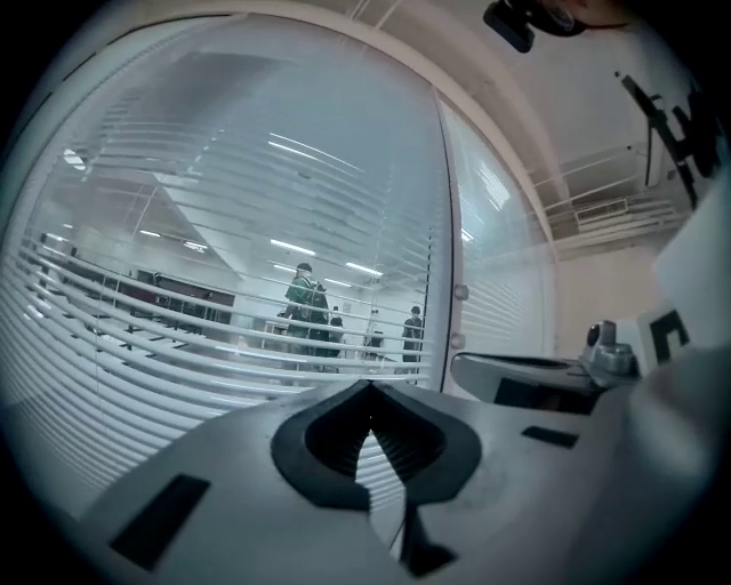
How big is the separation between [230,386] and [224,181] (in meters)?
0.26

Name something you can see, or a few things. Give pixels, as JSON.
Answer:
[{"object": "blinds", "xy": [206, 342]}]

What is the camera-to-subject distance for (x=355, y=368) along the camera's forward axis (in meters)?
0.23

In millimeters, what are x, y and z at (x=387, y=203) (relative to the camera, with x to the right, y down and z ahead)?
(37, -160, 288)

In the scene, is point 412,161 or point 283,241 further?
point 412,161

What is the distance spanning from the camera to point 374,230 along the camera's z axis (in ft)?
0.88

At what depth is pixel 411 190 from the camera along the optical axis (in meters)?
0.32

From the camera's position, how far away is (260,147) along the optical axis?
19.2 cm

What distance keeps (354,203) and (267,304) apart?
7.76 inches

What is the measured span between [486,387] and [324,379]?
18.4 cm

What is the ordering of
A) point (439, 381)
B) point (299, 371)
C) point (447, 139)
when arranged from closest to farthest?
1. point (299, 371)
2. point (439, 381)
3. point (447, 139)

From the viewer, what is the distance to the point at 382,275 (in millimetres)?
271

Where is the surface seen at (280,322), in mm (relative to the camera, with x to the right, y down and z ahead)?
(-105, 36, 194)

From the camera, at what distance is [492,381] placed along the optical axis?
0.268 feet

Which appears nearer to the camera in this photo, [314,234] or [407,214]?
[314,234]

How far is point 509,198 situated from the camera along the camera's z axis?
2.395ft

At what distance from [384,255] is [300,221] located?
5.39 inches

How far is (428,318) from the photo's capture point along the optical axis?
11.78 inches
